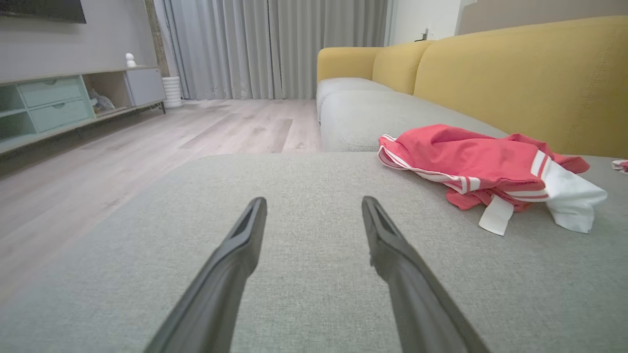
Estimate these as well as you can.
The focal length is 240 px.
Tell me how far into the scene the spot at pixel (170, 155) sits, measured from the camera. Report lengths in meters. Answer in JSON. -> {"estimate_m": 1.54}
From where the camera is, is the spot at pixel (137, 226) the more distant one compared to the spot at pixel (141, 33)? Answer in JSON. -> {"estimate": false}
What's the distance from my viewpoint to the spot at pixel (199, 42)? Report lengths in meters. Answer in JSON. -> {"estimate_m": 3.28}
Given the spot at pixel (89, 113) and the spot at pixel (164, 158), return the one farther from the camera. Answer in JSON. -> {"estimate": "spot at pixel (89, 113)"}
